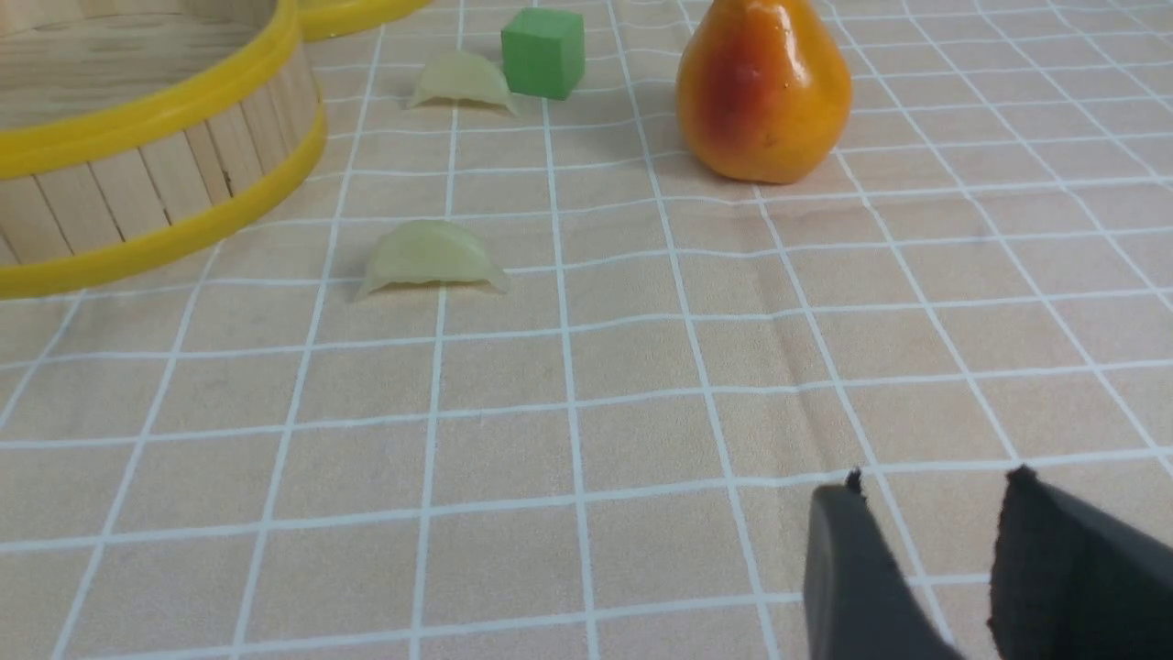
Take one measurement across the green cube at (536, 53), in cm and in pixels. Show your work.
Physical span ≈ 4.4 cm
Edges: (502, 53), (584, 53)
Span in pixels = 584 − 502 = 82 px
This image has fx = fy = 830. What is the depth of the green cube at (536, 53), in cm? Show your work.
Distance = focal length × physical span / span in pixels = 830 × 4.4 / 82 = 44.5 cm
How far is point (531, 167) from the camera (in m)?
0.405
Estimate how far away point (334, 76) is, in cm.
47.4
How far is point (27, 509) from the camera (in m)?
0.261
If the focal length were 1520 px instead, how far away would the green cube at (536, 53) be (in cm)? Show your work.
Distance = focal length × physical span / span in pixels = 1520 × 4.4 / 82 = 81.6 cm
